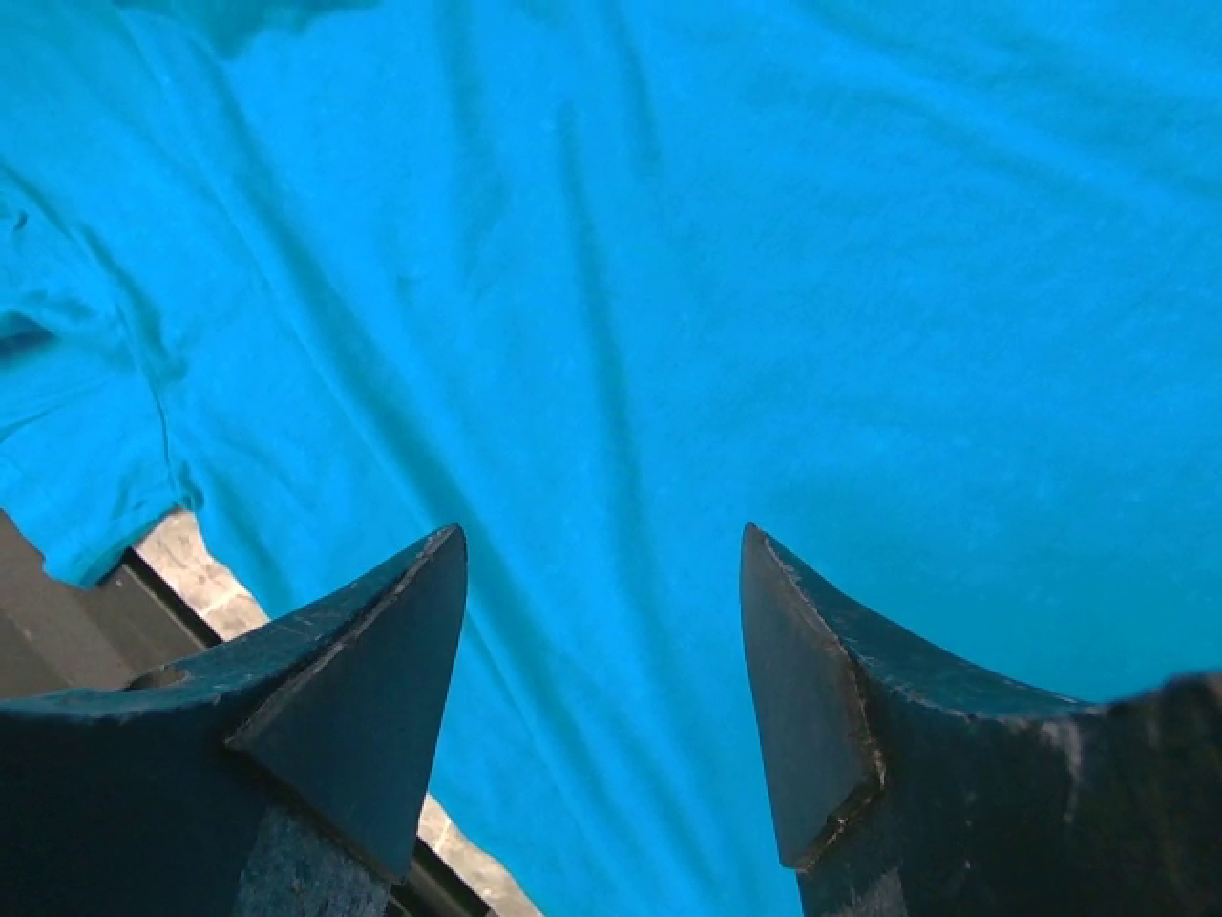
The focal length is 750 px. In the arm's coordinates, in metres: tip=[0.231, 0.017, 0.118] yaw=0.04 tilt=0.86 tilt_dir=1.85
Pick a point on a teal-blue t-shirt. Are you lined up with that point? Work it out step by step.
Teal-blue t-shirt: at (600, 285)
Spot straight below the gripper: (700, 494)
Error right in the image ~ -0.036 m
Error up in the image ~ 0.072 m
Image right, in the arm's axes = (cos(yaw), sin(yaw)) = (cos(0.04), sin(0.04)) = (0.999, 0.040)
Image up, in the arm's axes = (-sin(yaw), cos(yaw)) = (-0.040, 0.999)
Move = error right * image right + error up * image up = -0.036 * (0.999, 0.040) + 0.072 * (-0.040, 0.999) = (-0.039, 0.070) m
Target = tip + move = (0.231, 0.017) + (-0.039, 0.070) = (0.192, 0.087) m
Length of the move = sqrt((-0.039)**2 + 0.070**2) = 0.080 m
Lined up (within 0.02 m)? 0.080 >= 0.02, so no
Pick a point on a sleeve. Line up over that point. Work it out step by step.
Sleeve: at (86, 486)
Spot straight below the gripper: (700, 494)
Error right in the image ~ -0.270 m
Error up in the image ~ -0.003 m
Image right, in the arm's axes = (cos(yaw), sin(yaw)) = (cos(0.04), sin(0.04)) = (0.999, 0.040)
Image up, in the arm's axes = (-sin(yaw), cos(yaw)) = (-0.040, 0.999)
Move = error right * image right + error up * image up = -0.270 * (0.999, 0.040) + (-0.003) * (-0.040, 0.999) = (-0.270, -0.014) m
Target = tip + move = (0.231, 0.017) + (-0.270, -0.014) = (-0.039, 0.003) m
Length of the move = sqrt((-0.270)**2 + (-0.014)**2) = 0.270 m
Lined up before the move (within 0.02 m)? 0.270 >= 0.02, so no
